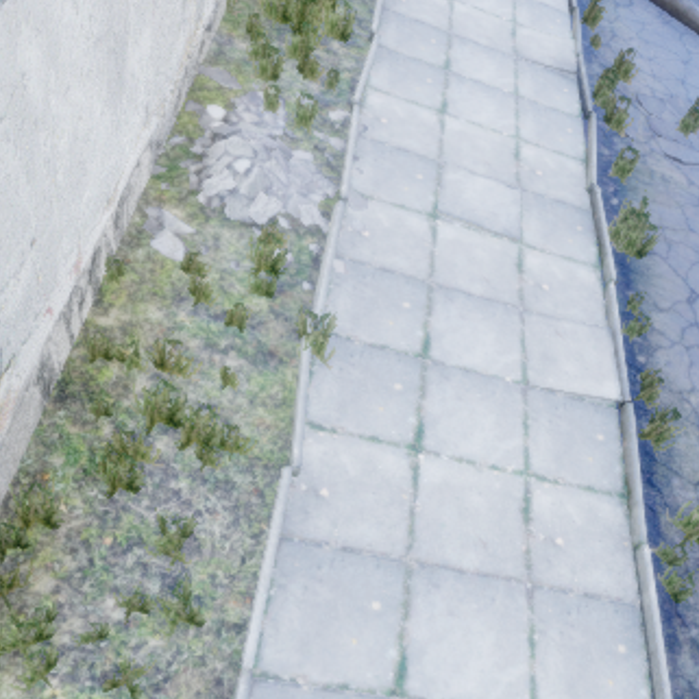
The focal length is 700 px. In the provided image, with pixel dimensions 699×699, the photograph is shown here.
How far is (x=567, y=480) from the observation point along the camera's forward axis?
19.4ft

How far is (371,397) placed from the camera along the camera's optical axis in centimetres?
600

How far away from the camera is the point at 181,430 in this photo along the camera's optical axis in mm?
5390

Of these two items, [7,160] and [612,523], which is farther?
[612,523]

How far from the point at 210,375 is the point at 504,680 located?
3260 millimetres

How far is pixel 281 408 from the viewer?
5719 mm

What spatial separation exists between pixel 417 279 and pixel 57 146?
353cm

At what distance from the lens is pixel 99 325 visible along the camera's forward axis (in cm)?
582

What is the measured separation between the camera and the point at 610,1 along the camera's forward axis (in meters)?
12.6

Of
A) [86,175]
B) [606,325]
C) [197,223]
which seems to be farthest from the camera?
[606,325]

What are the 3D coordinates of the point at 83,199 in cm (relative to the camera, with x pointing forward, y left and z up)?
(517, 179, 99)

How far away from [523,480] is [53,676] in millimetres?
3755

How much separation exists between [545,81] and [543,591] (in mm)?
7683

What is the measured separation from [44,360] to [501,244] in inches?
188

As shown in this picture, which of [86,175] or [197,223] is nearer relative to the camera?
[86,175]

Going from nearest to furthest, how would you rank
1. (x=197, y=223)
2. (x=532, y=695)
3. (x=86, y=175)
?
(x=532, y=695)
(x=86, y=175)
(x=197, y=223)

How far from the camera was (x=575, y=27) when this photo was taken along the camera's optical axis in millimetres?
11289

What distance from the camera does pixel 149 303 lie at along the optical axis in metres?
6.07

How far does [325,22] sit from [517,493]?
6.53 m

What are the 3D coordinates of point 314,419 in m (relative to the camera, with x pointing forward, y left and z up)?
(5.72, 0.26, -0.60)

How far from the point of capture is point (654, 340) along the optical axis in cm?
736

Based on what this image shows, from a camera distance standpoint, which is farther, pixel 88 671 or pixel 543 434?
pixel 543 434

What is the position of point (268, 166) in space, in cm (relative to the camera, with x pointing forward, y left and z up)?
(723, 74, 174)
